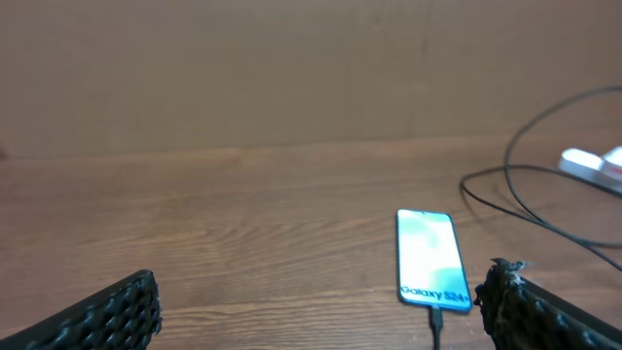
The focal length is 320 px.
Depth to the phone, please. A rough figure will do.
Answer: Maybe 0.35 m.
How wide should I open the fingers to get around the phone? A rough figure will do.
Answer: Somewhere near 0.08 m.
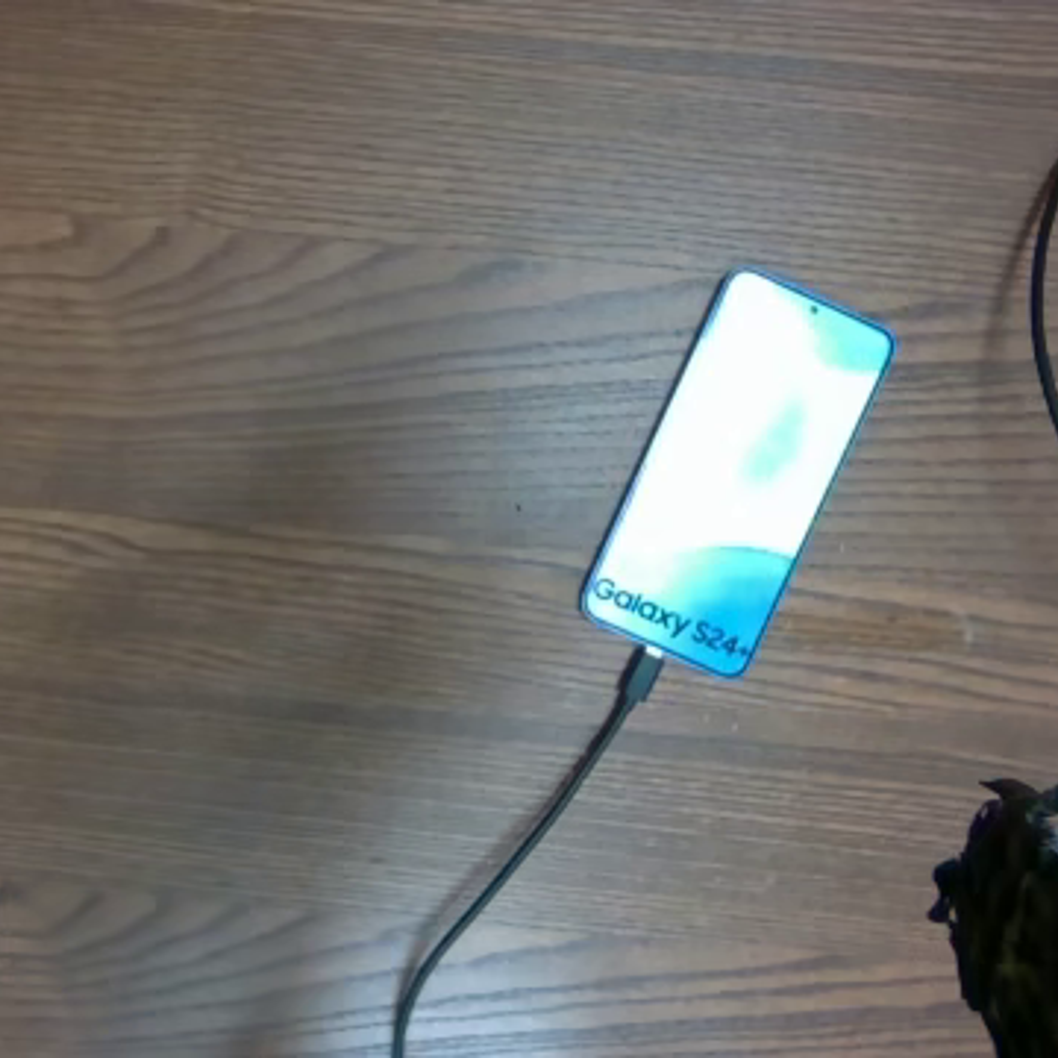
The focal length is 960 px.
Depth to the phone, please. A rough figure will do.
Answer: Maybe 0.39 m.
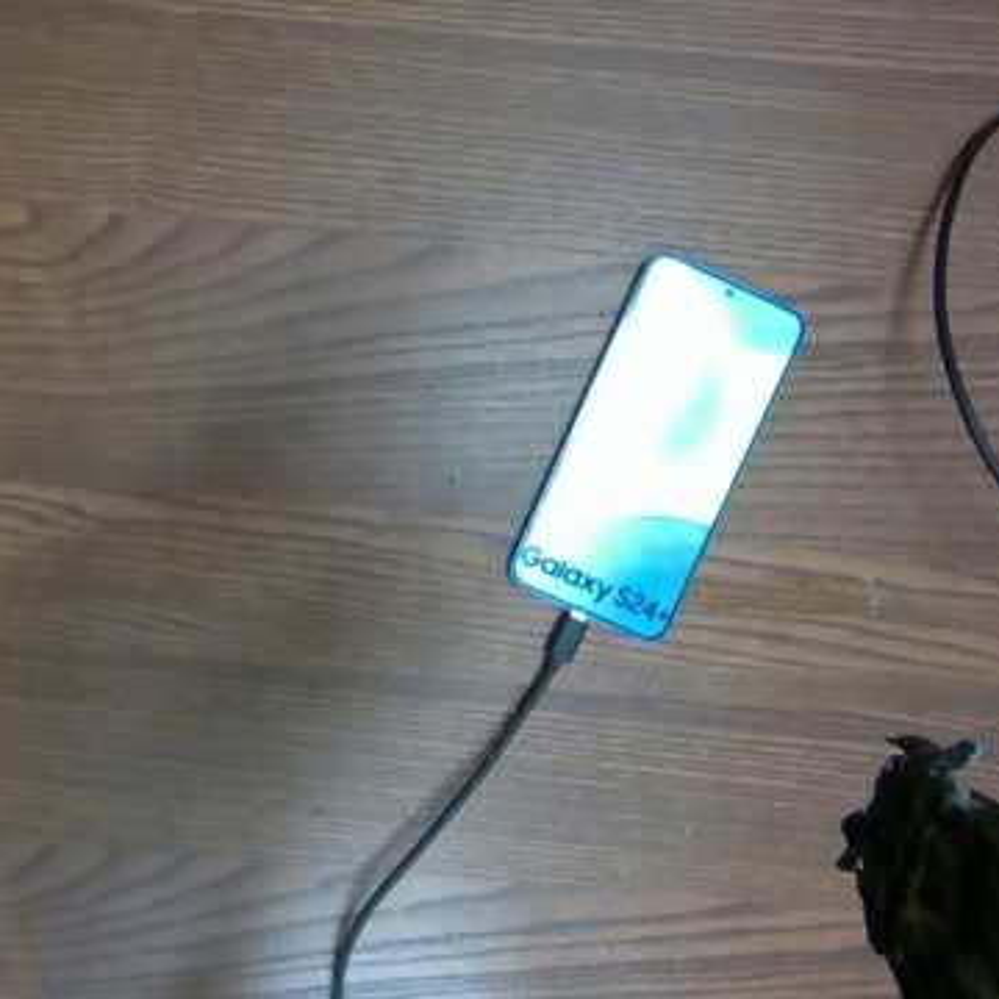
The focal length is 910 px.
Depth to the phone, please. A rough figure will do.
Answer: Maybe 0.39 m.
